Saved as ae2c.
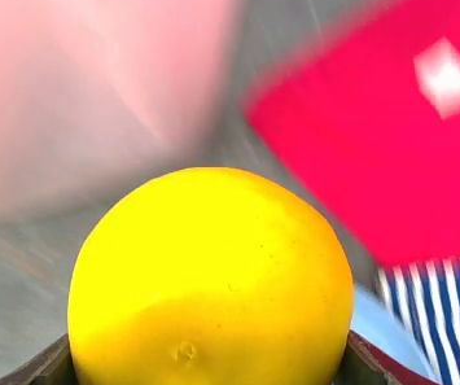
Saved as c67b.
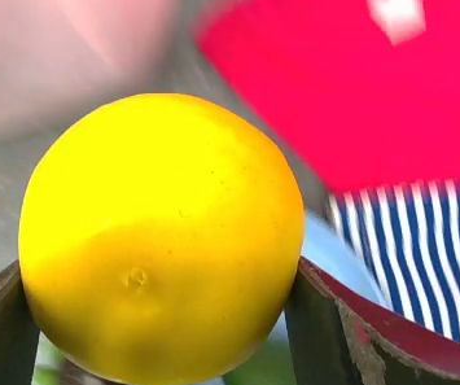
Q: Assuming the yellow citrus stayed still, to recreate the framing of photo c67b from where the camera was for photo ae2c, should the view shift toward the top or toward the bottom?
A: toward the bottom
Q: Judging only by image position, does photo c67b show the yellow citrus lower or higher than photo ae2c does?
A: higher
